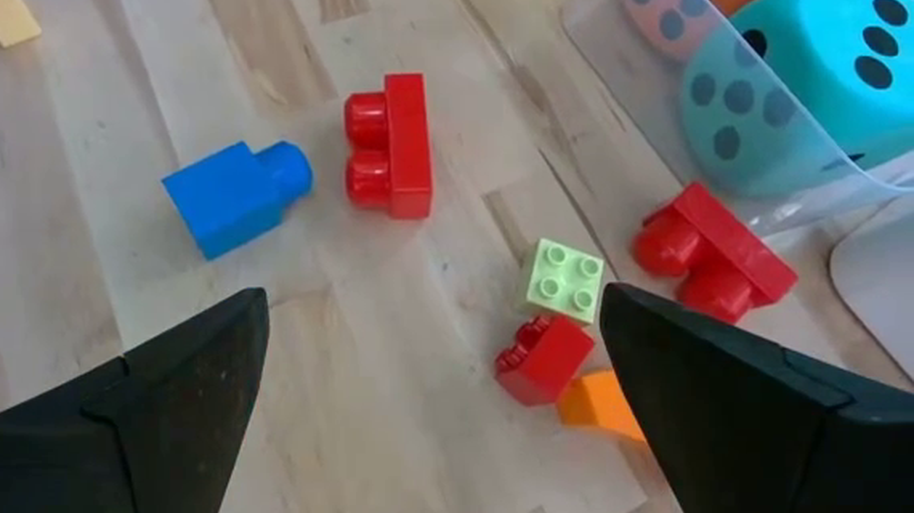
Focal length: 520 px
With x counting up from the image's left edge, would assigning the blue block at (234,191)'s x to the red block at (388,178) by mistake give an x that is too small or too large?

too small

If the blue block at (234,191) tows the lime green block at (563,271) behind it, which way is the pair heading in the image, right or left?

left

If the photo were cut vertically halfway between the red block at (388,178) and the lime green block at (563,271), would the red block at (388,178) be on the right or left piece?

left

